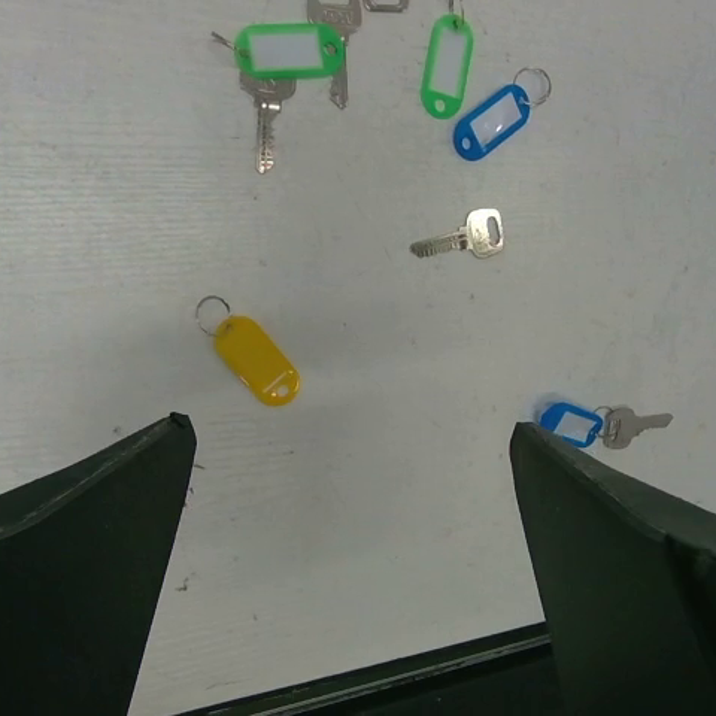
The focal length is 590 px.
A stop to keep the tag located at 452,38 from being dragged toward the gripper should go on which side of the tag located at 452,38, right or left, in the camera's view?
left
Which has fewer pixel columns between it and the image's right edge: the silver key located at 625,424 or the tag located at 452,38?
the silver key
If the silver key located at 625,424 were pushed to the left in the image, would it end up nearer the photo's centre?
yes
